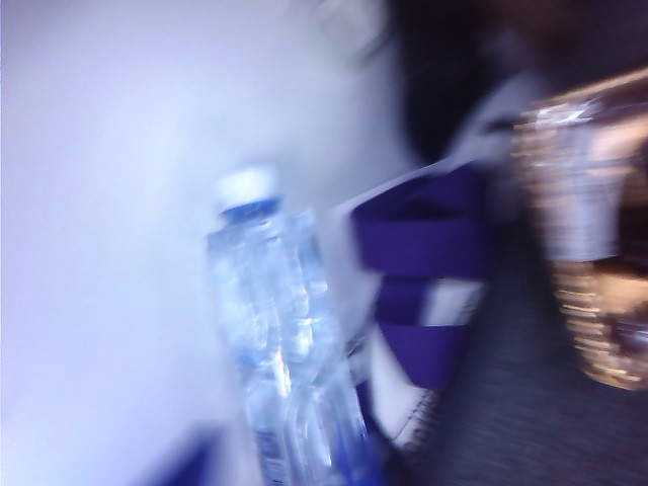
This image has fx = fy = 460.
Query: Estimate how far from the lens the surface at x=404, y=74 is. Measure in mm.
Result: About 300 mm.
Query: Could you tell me how far apart the surface at x=382, y=370 and the surface at x=142, y=461 really are in mm?
Result: About 143 mm.
Query: in the picture how much farther away the surface at x=497, y=89 is than the surface at x=571, y=323
Measure in mm.
Result: About 59 mm.
